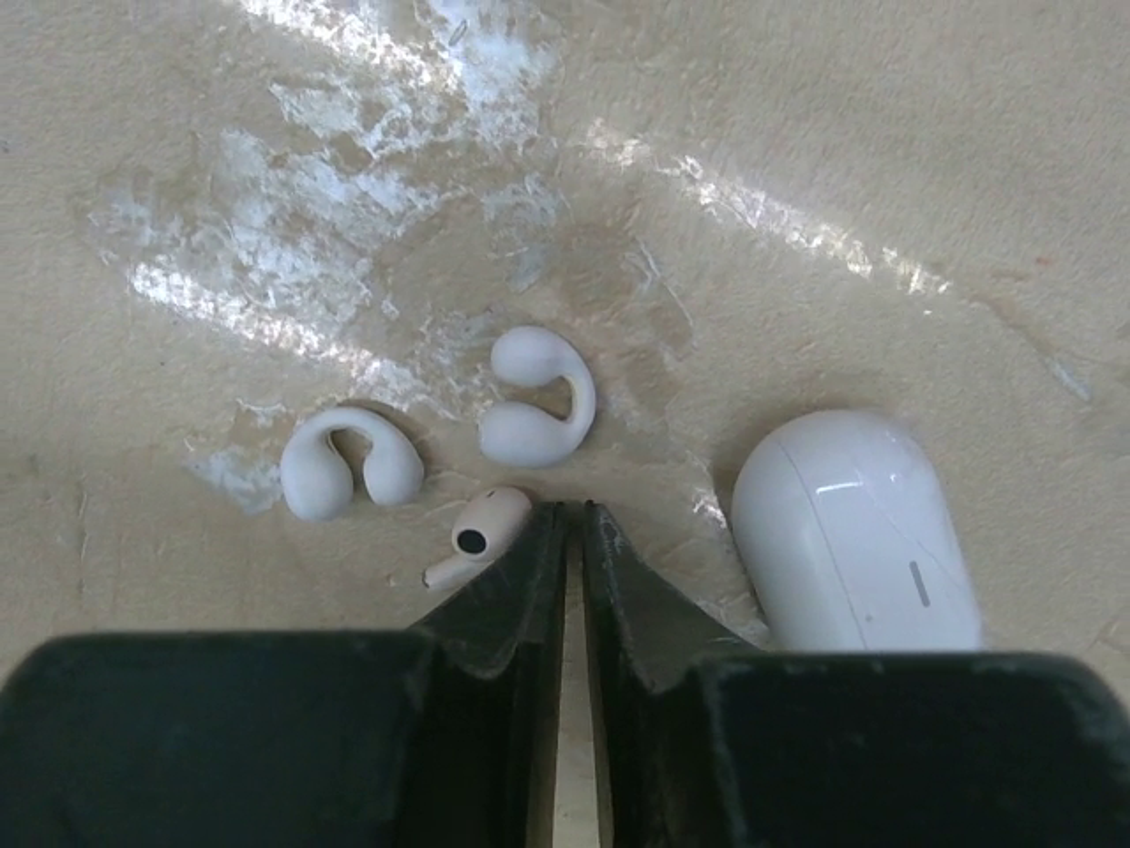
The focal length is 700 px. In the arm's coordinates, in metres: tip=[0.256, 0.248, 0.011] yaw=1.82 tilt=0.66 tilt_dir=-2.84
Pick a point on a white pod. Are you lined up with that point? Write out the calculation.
White pod: pixel (488, 525)
Spot straight below the gripper: (572, 515)
Gap right in the picture ≈ -0.017 m
Gap up in the picture ≈ 0.001 m
Picture right, in the arm's axes = (cos(yaw), sin(yaw)) = (cos(1.82), sin(1.82)) = (-0.247, 0.969)
Picture up, in the arm's axes = (-sin(yaw), cos(yaw)) = (-0.969, -0.247)
Move = gap right × picture right + gap up × picture up = -0.017 × (-0.247, 0.969) + 0.001 × (-0.969, -0.247) = (0.003, -0.017) m
Goal = tip + move = (0.256, 0.248) + (0.003, -0.017) = (0.259, 0.231) m
Distance to move = √(0.003² + (-0.017)²) = 0.017 m
Lined up (within 0.02 m)? 0.017 < 0.02, so yes
